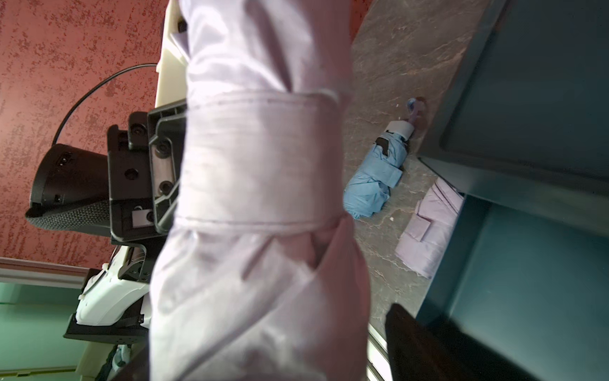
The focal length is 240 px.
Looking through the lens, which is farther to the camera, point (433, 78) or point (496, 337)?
point (433, 78)

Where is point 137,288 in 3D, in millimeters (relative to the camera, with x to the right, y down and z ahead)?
(-196, 107, 267)

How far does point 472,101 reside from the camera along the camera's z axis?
15.0 cm

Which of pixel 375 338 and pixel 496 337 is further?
pixel 375 338

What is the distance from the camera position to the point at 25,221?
0.45 metres

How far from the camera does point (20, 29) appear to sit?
0.37 m

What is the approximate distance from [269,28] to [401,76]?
514 mm

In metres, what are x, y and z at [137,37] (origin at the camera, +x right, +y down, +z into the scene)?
(-0.342, -0.292, 0.454)

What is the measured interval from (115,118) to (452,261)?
24.76 inches

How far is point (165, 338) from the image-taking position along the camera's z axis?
5.3cm

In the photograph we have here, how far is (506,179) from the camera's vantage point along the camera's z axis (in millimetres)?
135

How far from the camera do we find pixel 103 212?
0.18 metres

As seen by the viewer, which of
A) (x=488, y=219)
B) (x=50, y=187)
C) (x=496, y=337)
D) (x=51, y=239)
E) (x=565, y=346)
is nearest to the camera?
(x=50, y=187)

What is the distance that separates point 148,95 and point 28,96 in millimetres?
196

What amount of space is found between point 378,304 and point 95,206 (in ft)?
1.27

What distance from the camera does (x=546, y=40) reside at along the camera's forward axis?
0.13 m

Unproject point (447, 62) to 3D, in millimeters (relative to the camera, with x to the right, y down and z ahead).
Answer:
(244, -207, 423)

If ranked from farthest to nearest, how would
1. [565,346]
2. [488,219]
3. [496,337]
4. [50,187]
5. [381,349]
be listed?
1. [381,349]
2. [488,219]
3. [496,337]
4. [565,346]
5. [50,187]

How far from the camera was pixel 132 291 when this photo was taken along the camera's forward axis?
0.891ft

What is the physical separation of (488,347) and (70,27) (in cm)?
75.1

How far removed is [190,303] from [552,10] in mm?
209

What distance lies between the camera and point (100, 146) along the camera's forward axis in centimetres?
47.6

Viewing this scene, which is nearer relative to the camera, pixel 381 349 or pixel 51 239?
pixel 381 349
